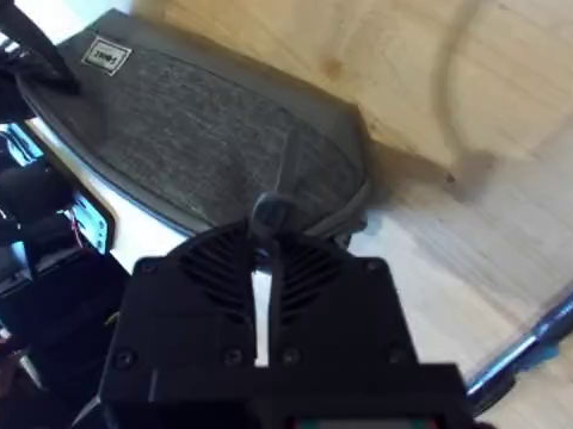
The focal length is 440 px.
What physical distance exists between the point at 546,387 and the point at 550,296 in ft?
0.197

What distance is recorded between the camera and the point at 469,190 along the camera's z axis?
0.716ft

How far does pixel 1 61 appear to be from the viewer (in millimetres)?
243

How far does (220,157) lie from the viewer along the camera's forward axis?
0.213 m

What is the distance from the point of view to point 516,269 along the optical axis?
0.733 feet

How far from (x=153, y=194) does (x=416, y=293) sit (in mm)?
162

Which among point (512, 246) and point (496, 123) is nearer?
point (496, 123)

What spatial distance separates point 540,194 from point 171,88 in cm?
19.2

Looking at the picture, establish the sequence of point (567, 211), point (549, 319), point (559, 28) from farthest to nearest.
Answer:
point (549, 319) → point (567, 211) → point (559, 28)

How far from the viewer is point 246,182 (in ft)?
0.689

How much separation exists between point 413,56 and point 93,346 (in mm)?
1418

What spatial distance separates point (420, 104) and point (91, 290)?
147.1cm

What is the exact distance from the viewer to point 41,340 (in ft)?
4.167

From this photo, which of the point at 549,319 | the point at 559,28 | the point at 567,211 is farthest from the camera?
the point at 549,319

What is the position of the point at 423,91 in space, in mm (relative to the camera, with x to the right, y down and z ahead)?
(64, -58, 209)

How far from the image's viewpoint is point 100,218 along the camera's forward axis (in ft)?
1.535

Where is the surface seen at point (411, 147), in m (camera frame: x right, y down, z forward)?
(0.063, -0.034, 0.226)

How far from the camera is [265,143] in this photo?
8.53 inches

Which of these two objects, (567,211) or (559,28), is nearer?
(559,28)

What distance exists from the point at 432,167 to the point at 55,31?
346 mm

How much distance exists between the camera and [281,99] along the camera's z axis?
227 mm

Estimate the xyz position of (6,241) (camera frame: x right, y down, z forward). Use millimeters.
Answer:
(-308, 30, 461)
